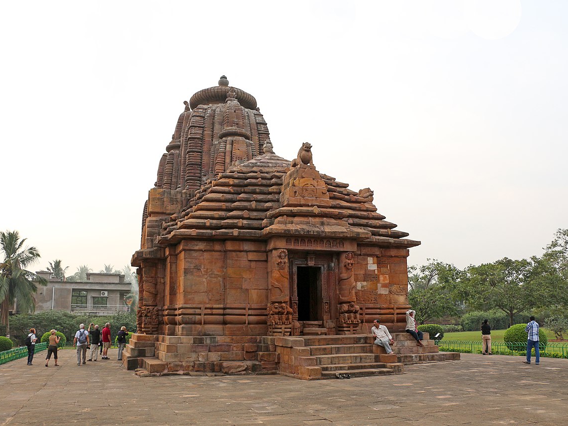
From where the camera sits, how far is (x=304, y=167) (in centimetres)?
1615

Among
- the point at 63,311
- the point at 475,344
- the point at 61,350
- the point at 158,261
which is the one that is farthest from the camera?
the point at 63,311

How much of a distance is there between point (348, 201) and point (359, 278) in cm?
311

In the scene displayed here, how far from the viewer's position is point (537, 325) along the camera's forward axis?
14.3 metres

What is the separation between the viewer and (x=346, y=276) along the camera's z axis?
15.3 metres

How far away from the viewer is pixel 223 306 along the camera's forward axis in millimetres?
14880

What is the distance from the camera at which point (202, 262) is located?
15007 millimetres

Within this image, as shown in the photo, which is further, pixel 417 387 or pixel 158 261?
pixel 158 261

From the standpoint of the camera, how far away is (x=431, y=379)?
457 inches

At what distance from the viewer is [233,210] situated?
1617cm

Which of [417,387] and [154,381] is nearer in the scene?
[417,387]

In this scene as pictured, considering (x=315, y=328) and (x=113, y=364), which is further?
(x=113, y=364)

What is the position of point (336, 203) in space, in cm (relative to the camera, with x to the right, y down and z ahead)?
(178, -33, 1704)

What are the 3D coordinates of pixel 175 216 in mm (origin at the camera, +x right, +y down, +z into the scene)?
(-3912, 117, 18179)

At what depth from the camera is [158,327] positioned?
685 inches

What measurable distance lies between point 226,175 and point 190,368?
6.69 m

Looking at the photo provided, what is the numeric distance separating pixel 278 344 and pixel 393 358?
3109 mm

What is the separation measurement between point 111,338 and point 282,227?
2453 centimetres

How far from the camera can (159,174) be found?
31000 millimetres

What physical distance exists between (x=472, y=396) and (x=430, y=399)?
84cm

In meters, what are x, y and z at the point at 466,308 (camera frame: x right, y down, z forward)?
(20.00, 10.50, 55.62)

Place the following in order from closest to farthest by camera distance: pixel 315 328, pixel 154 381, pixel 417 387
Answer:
pixel 417 387
pixel 154 381
pixel 315 328

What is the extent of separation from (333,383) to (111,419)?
5154 mm
